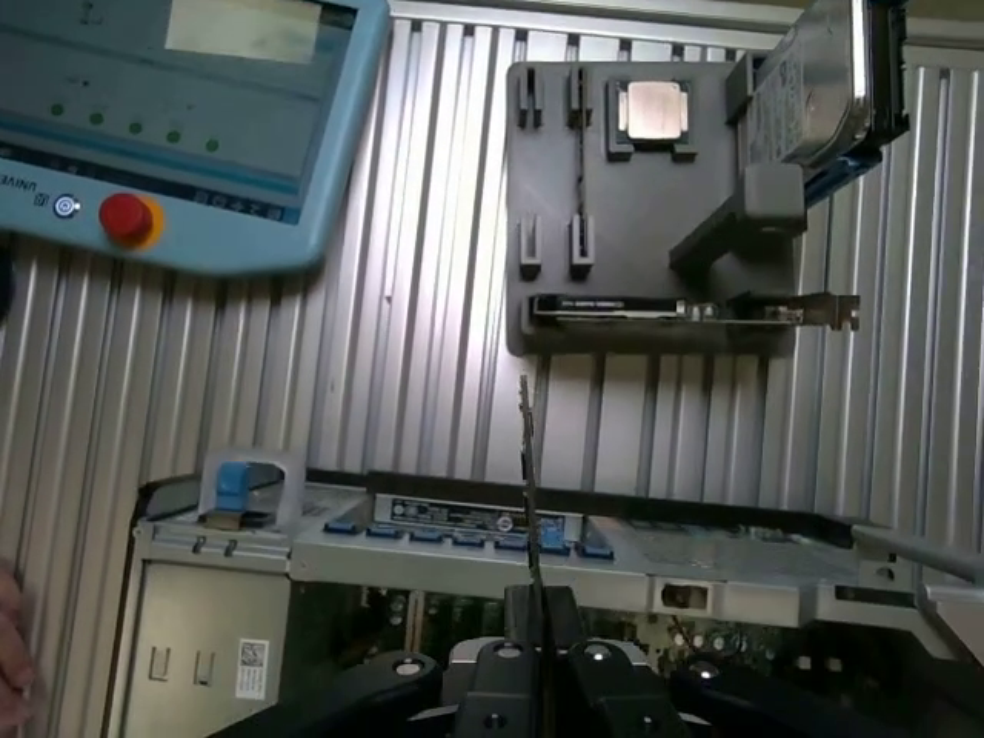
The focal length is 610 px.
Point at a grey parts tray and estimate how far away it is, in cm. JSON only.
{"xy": [603, 200], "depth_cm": 43.9}
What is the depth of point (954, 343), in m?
0.442
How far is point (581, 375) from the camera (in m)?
0.439
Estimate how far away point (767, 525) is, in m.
0.413
